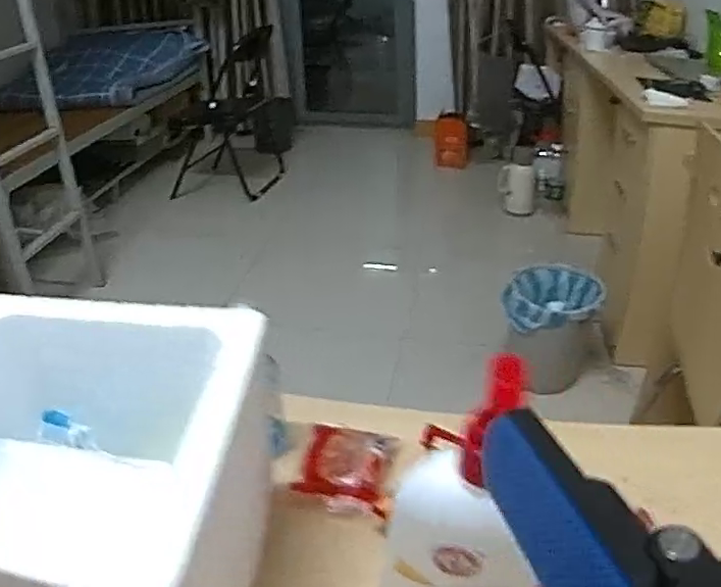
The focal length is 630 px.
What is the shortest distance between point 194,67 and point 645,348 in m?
2.716

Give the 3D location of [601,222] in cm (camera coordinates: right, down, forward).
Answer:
(99.2, -26.3, 241.3)

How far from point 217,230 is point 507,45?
184.0cm

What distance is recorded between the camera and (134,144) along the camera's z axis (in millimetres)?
2945

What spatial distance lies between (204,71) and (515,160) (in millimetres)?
1857

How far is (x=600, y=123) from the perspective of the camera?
219.7cm

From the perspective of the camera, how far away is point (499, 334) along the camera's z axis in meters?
1.890

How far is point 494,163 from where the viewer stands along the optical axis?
3.157 metres

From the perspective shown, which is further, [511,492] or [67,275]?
[67,275]

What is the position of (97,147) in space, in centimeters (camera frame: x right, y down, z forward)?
(-133.5, -74.4, 294.2)

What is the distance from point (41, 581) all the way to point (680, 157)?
61.27 inches

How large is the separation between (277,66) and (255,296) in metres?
1.949

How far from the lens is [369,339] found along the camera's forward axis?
188.0 cm

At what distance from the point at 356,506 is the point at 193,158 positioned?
3.067 metres

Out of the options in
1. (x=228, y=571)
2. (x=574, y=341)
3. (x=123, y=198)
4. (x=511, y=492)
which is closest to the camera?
(x=511, y=492)

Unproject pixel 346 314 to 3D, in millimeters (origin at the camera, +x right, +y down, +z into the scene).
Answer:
(-44, 67, 1983)

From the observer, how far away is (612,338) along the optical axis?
1745mm

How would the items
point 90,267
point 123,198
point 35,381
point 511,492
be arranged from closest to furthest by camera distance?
point 511,492, point 35,381, point 90,267, point 123,198

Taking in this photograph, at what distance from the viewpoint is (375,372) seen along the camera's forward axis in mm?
1737

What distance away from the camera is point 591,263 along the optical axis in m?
2.254

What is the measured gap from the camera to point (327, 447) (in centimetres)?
43.5

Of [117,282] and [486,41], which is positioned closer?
[117,282]

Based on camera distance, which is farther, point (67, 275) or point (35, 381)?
point (67, 275)
